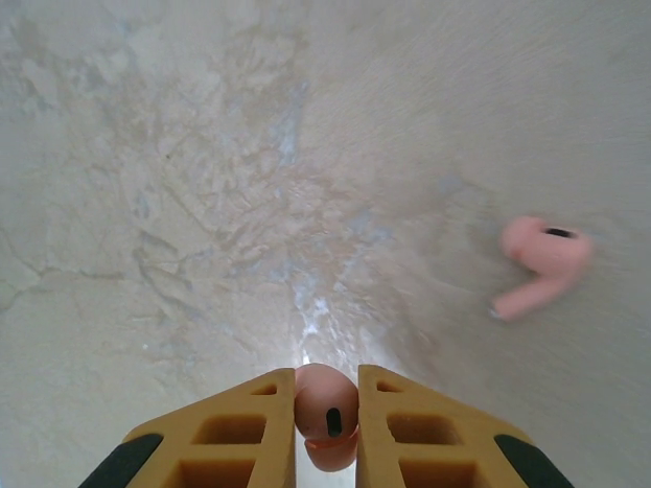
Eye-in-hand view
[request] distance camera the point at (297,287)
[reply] It's 15.3 centimeters away.
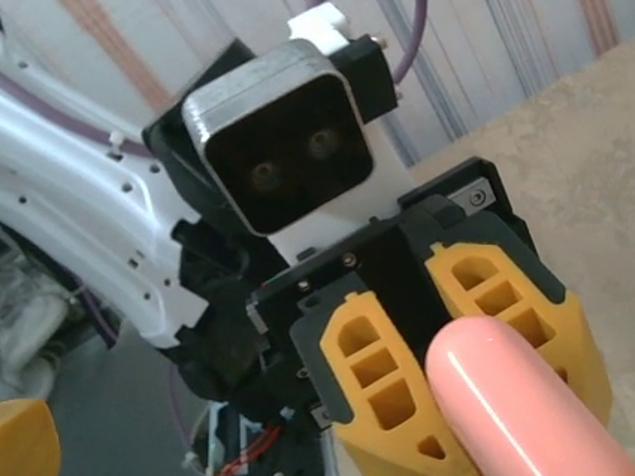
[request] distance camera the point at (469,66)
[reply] It's 74.3 centimeters away.
